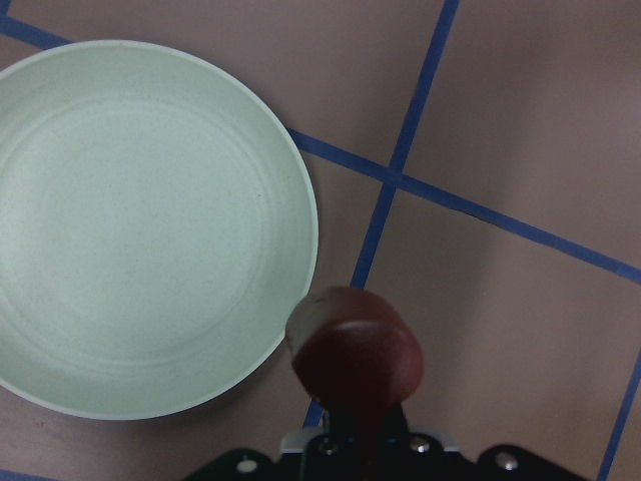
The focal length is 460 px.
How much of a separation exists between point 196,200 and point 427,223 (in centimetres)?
14.9

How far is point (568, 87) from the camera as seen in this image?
32.6cm

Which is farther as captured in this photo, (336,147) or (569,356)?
(569,356)

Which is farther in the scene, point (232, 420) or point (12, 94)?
point (232, 420)

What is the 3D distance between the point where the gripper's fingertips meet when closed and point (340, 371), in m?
0.03

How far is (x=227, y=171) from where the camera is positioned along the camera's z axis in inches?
10.72

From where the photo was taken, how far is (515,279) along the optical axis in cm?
32.8

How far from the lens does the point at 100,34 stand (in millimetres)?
256

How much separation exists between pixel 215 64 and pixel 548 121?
0.748ft

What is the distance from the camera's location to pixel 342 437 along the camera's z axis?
0.392 ft

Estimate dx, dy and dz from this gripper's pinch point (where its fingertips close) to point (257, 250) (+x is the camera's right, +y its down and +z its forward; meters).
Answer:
(-0.052, -0.052, 0.118)

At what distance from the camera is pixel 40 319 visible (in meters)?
0.25

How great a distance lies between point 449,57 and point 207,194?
0.18 metres

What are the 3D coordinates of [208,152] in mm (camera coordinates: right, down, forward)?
(-67, -50, 269)

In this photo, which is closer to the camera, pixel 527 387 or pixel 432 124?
pixel 432 124

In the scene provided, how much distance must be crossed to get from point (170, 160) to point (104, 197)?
0.136ft

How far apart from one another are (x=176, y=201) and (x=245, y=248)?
0.157ft

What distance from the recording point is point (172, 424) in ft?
0.92

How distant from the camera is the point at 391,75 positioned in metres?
0.30

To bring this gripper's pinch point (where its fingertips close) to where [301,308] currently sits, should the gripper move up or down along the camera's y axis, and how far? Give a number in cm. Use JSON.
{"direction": "up", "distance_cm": 3.4}

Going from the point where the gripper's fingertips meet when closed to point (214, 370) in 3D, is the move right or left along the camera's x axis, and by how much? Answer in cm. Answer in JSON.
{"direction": "left", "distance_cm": 7.6}

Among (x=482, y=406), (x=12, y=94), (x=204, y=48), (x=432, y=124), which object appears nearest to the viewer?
(x=12, y=94)

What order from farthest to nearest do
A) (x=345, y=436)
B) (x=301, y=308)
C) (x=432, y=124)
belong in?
(x=432, y=124), (x=301, y=308), (x=345, y=436)

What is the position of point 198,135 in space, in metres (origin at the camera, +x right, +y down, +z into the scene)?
(-0.073, -0.060, 0.267)

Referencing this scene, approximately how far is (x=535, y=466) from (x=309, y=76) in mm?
242

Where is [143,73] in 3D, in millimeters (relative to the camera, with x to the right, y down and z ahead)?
(-97, -89, 248)

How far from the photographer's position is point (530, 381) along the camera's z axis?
0.34m
